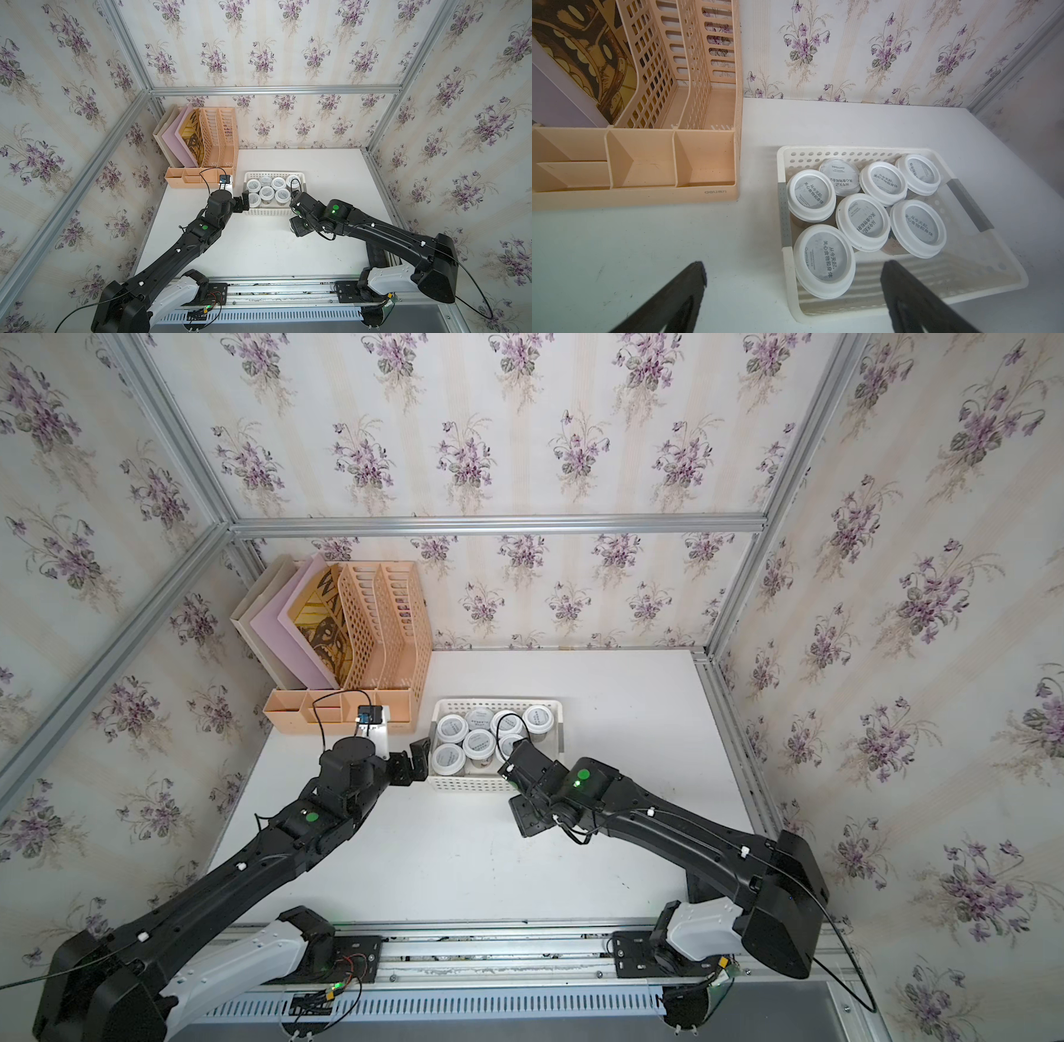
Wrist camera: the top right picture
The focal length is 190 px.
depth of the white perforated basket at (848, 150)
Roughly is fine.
Seen from the camera, the white perforated basket at (848, 150) lies at a depth of 32 cm.
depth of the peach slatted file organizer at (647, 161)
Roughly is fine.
Seen from the camera, the peach slatted file organizer at (647, 161) lies at a depth of 29 cm.
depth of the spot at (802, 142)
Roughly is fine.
Seen from the camera, the spot at (802, 142) lies at a depth of 42 cm.
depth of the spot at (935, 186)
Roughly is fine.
Seen from the camera, the spot at (935, 186) lies at a depth of 29 cm.
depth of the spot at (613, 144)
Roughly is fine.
Seen from the camera, the spot at (613, 144) lies at a depth of 25 cm.
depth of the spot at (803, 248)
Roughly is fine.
Seen from the camera, the spot at (803, 248) lies at a depth of 21 cm.
